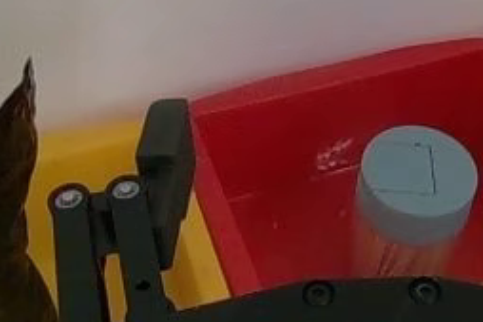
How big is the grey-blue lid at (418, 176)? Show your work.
Real size ≈ 5.2 cm
Endpoints: (405, 242), (428, 128)
Apparent size = √((428 − 405)² + (242 − 128)²) = 116 px
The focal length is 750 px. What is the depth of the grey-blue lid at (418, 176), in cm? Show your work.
Depth = focal length × real size / apparent size = 750 × 5.2 / 116 = 33.6 cm
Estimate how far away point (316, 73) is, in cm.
38.7
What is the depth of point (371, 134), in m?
0.41
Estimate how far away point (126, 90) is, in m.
0.36
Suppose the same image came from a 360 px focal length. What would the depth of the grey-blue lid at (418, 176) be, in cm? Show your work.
Depth = focal length × real size / apparent size = 360 × 5.2 / 116 = 16.1 cm
